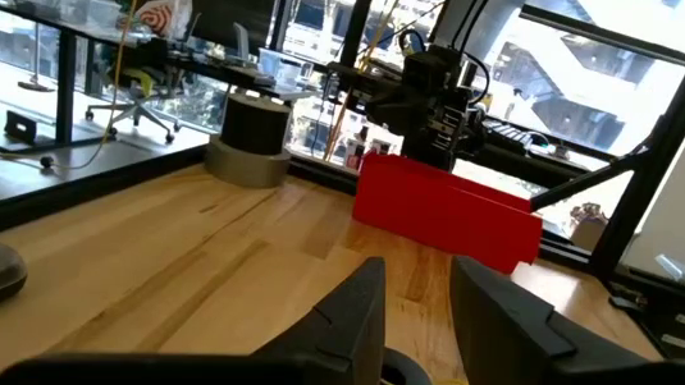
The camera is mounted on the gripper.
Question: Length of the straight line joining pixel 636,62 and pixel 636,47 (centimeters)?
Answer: I'd say 7.3 cm.

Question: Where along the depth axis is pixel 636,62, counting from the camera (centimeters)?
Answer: 211.7 cm or so.

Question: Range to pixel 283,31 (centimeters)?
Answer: Somewhere near 274.8 cm.

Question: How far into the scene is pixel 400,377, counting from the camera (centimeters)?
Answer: Roughly 28.7 cm.

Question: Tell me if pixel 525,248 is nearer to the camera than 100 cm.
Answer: yes

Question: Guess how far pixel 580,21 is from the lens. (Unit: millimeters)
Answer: Its depth is about 2174 mm.

